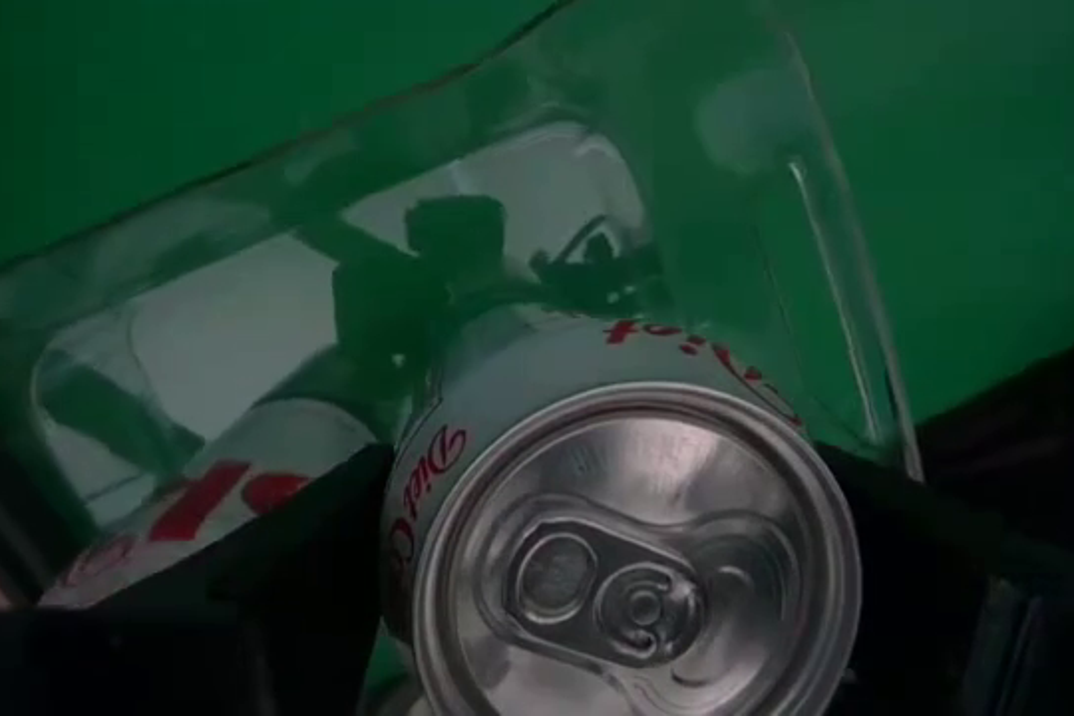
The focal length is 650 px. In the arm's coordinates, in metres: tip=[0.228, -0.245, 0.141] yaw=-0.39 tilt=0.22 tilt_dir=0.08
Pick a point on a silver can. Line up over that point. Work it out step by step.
Silver can: pixel (627, 536)
Spot straight below the gripper: (587, 476)
Error right in the picture ≈ -0.005 m (as if seen from straight overhead; perspective puts the point's pixel right of the landing spot)
Error up in the picture ≈ 0.007 m (as if seen from straight overhead; perspective puts the point's pixel below the landing spot)
Picture right, in the arm's axes = (cos(yaw), sin(yaw)) = (cos(-0.39), sin(-0.39)) = (0.925, -0.380)
Picture up, in the arm's axes = (-sin(yaw), cos(yaw)) = (0.380, 0.925)
Move = error right × picture right + error up × picture up = -0.005 × (0.925, -0.380) + 0.007 × (0.380, 0.925) = (-0.002, 0.008) m
Goal = tip + move = (0.228, -0.245) + (-0.002, 0.008) = (0.226, -0.237) m
Distance to move = √((-0.002)² + 0.008²) = 0.008 m
Lined up before the move (within 0.02 m)? 0.008 < 0.02, so yes
